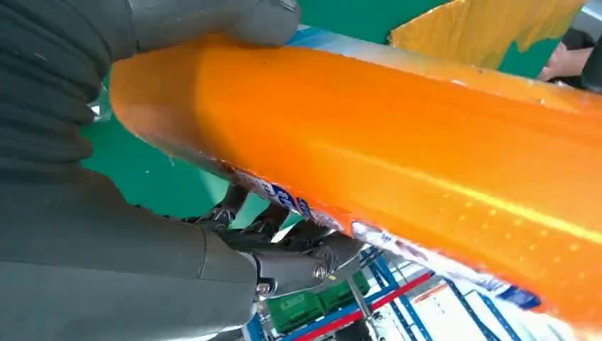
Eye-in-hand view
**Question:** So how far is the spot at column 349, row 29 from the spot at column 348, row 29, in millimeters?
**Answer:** Approx. 2 mm.

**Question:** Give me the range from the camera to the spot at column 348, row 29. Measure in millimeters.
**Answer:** Approx. 409 mm.

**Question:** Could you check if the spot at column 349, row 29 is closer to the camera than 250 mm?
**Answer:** No.

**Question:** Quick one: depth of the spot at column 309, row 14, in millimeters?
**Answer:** Approx. 370 mm.

